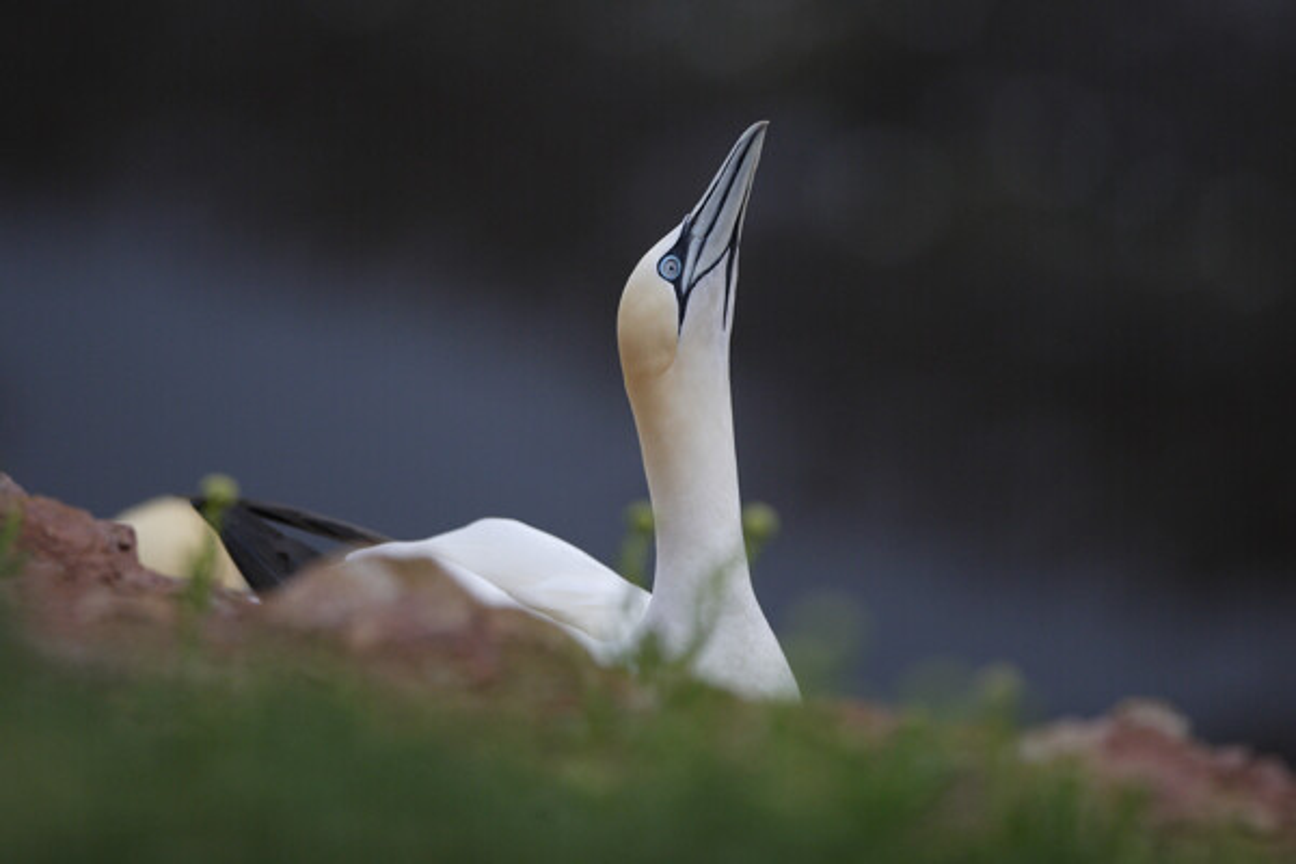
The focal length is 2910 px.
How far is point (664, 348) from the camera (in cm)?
175.8
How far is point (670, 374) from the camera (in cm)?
176.9
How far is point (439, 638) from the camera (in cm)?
130.2
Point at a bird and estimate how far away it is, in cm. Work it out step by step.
Location: (672, 465)
Edge pixels: (510, 601), (763, 122)
Size in pixels = √((763 - 510)² + (601 - 122)²) = 542 px
Actual size ≈ 33.0 cm
Distance from the camera = focal length × actual size / size in pixels = 2910 × 33.0 / 542 = 177.2 cm
